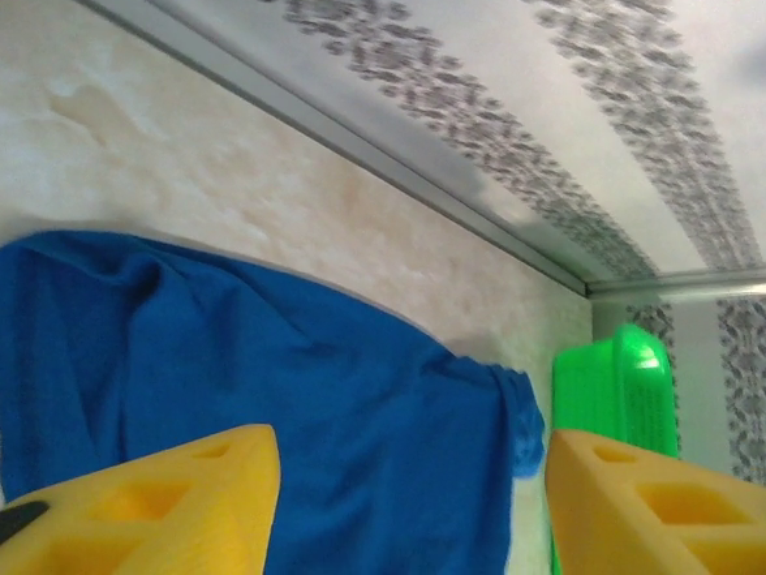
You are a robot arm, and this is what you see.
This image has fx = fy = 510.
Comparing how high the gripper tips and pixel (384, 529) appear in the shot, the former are higher.
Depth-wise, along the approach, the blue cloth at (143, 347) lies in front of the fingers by 0.15m.
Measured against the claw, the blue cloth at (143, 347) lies left.
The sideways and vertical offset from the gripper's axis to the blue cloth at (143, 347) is 0.14m left and 0.08m down.
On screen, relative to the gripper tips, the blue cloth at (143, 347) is higher.
